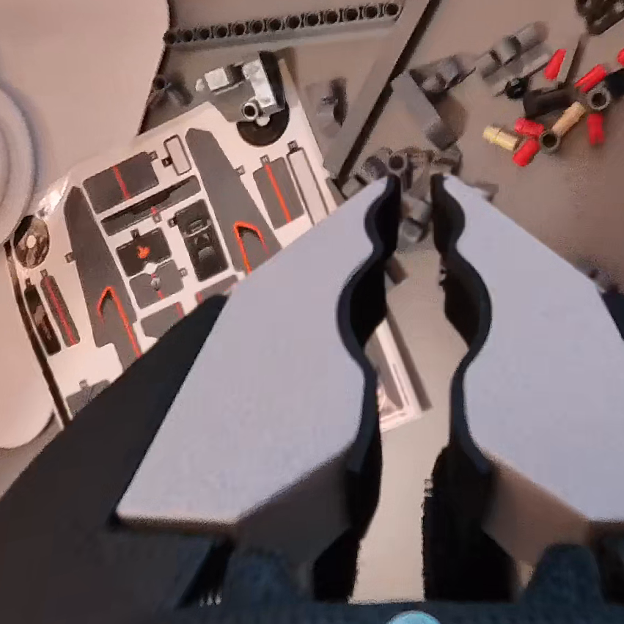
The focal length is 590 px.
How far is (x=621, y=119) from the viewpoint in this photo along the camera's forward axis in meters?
0.178

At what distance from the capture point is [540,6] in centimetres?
18.6

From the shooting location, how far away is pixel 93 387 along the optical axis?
28.6cm

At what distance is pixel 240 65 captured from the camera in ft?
0.771

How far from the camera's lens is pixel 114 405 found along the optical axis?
0.084 m

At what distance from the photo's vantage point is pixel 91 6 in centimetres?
26.7

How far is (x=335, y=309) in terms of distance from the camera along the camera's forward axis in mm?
93

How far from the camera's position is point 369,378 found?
82 millimetres
